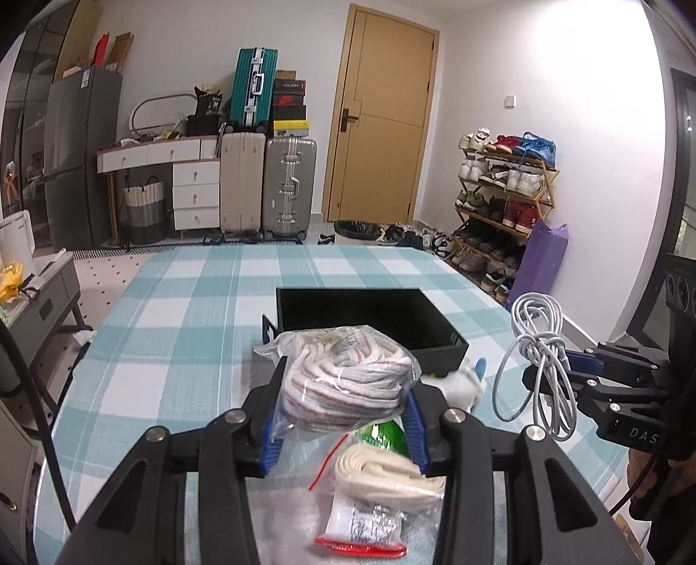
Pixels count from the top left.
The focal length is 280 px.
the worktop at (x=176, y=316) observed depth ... 33.0 centimeters
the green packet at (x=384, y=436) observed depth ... 20.5 centimeters
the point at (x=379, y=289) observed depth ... 32.4 centimeters
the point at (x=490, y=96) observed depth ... 154.5 centimeters
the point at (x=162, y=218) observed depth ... 164.9 centimeters
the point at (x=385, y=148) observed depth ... 231.1 centimeters
